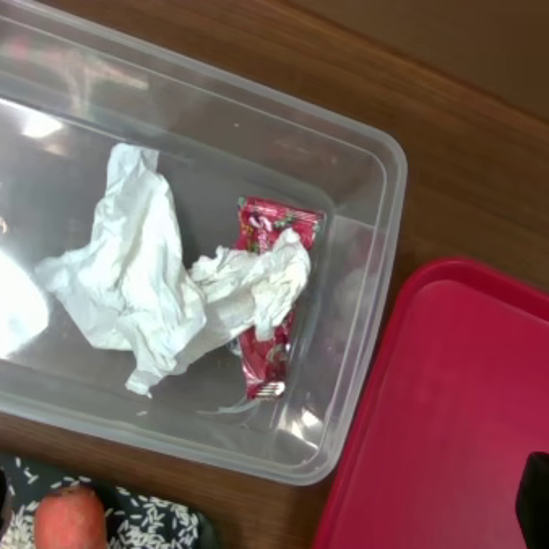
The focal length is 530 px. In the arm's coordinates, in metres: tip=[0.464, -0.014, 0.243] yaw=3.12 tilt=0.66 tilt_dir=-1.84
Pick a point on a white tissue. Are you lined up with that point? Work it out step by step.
White tissue: at (148, 309)
Going straight down, the gripper lands at: (191, 414)
Error right in the image ≈ -0.029 m
Error up in the image ≈ 0.061 m
Image right, in the arm's axes = (cos(yaw), sin(yaw)) = (cos(3.12), sin(3.12)) = (-1.000, 0.022)
Image up, in the arm's axes = (-sin(yaw), cos(yaw)) = (-0.022, -1.000)
Move = error right · image right + error up · image up = -0.029 · (-1.000, 0.022) + 0.061 · (-0.022, -1.000) = (0.028, -0.062) m
New position = tip + move = (0.464, -0.014) + (0.028, -0.062) = (0.492, -0.076) m
Length of the move = √(0.028² + (-0.062)²) = 0.068 m
Lined up (within 0.02 m)? 0.068 ≥ 0.02, so no
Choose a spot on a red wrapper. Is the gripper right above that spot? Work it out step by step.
Red wrapper: at (268, 218)
Going straight down, the gripper lands at: (191, 414)
Error right in the image ≈ 0.044 m
Error up in the image ≈ 0.126 m
Image right, in the arm's axes = (cos(yaw), sin(yaw)) = (cos(3.12), sin(3.12)) = (-1.000, 0.022)
Image up, in the arm's axes = (-sin(yaw), cos(yaw)) = (-0.022, -1.000)
Move = error right · image right + error up · image up = 0.044 · (-1.000, 0.022) + 0.126 · (-0.022, -1.000) = (-0.047, -0.125) m
New position = tip + move = (0.464, -0.014) + (-0.047, -0.125) = (0.417, -0.139) m
Length of the move = √((-0.047)² + (-0.125)²) = 0.134 m
Lined up (within 0.02 m)? 0.134 ≥ 0.02, so no
